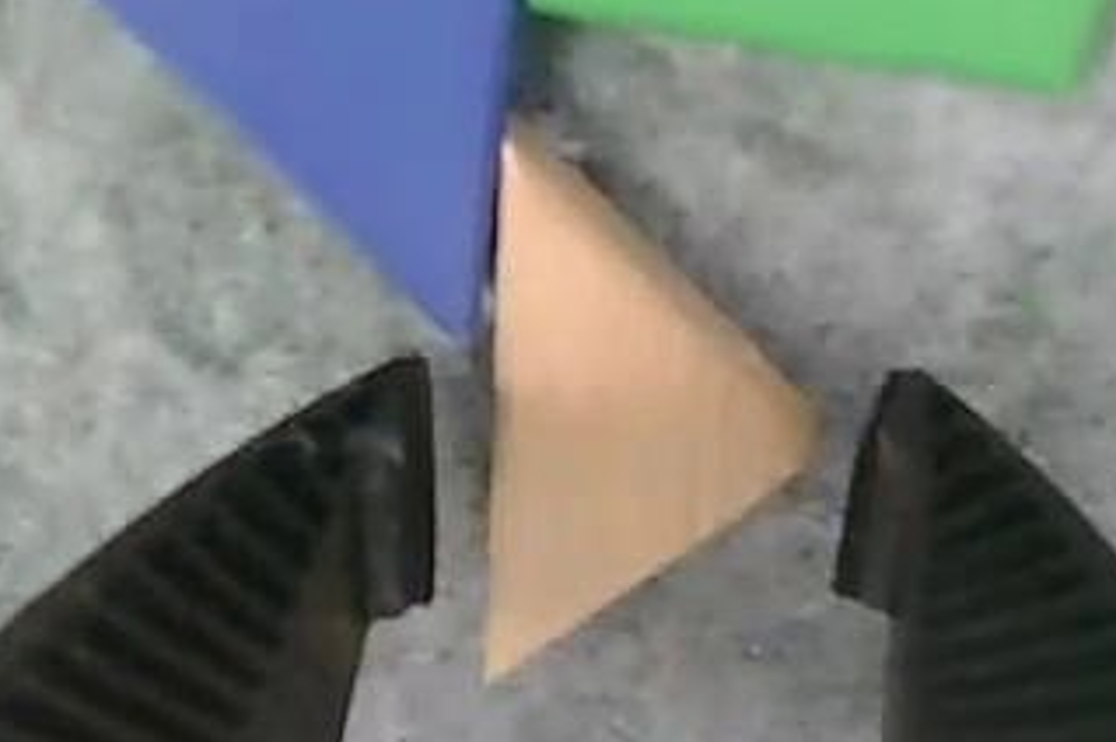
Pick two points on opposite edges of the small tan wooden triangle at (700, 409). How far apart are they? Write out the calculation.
Actual size ≈ 2.3 cm
Edges: (494, 403), (812, 413)
Size in pixels = sqrt((812 - 494)^2 + (413 - 403)^2) = 318 px
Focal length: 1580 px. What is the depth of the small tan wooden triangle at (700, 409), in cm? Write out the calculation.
Depth = focal length * actual size / size in pixels = 1580 * 2.3 / 318 = 11.4 cm
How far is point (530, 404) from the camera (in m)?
0.114
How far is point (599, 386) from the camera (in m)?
0.113
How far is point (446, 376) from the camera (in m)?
0.126
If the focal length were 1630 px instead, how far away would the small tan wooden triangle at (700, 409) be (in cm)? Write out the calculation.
Depth = focal length * actual size / size in pixels = 1630 * 2.3 / 318 = 11.8 cm
